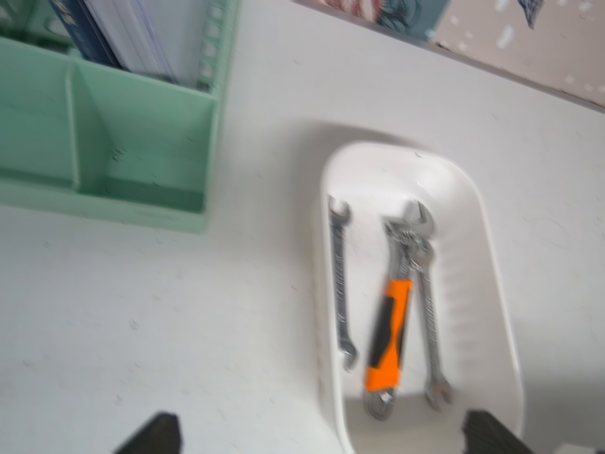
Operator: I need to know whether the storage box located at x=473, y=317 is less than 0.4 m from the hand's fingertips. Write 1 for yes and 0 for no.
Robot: 1
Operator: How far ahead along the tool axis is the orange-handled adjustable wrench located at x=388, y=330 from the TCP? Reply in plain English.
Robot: Estimated 0.167 m.
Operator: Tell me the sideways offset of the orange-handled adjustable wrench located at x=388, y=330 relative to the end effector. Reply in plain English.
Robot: Probably 0.060 m right.
